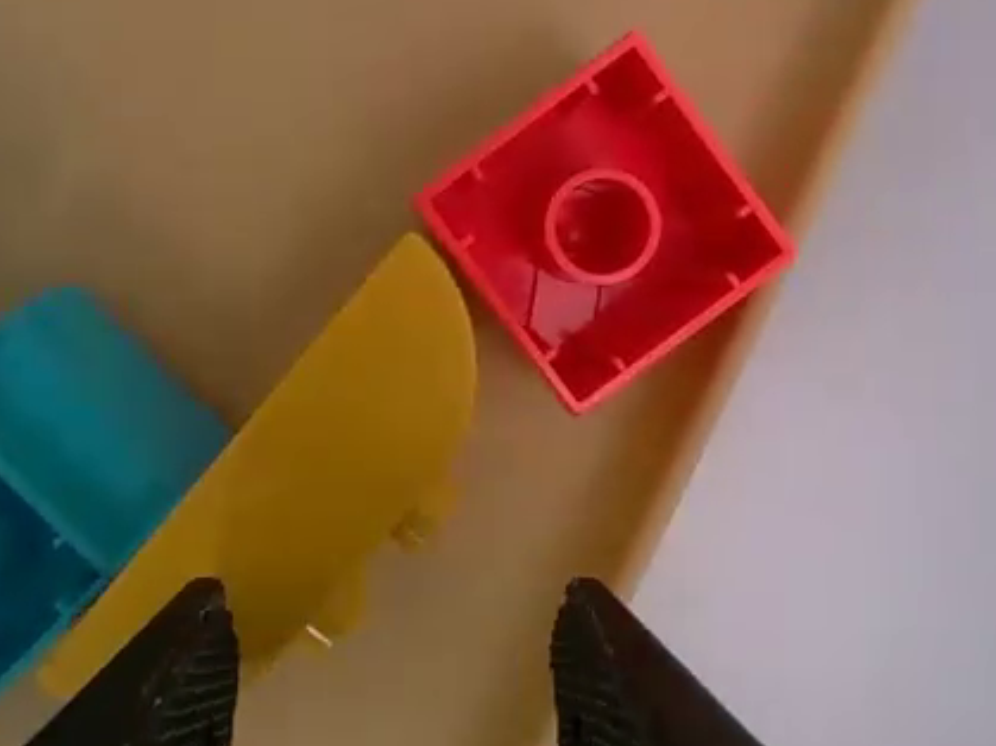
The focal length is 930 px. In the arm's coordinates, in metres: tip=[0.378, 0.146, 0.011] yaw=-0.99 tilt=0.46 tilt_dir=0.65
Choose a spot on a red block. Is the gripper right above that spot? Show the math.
Red block: at (604, 222)
Spot straight below the gripper: (399, 541)
Offset right in the image ≈ 0.026 m
Offset up in the image ≈ 0.044 m
Image right, in the arm's axes = (cos(yaw), sin(yaw)) = (cos(-0.99), sin(-0.99)) = (0.549, -0.836)
Image up, in the arm's axes = (-sin(yaw), cos(yaw)) = (0.836, 0.549)
Move = offset right * image right + offset up * image up = 0.026 * (0.549, -0.836) + 0.044 * (0.836, 0.549) = (0.051, 0.002) m
Goal = tip + move = (0.378, 0.146) + (0.051, 0.002) = (0.429, 0.148) m
Length of the move = sqrt(0.051^2 + 0.002^2) = 0.051 m
Lined up (within 0.02 m)? 0.051 >= 0.02, so no
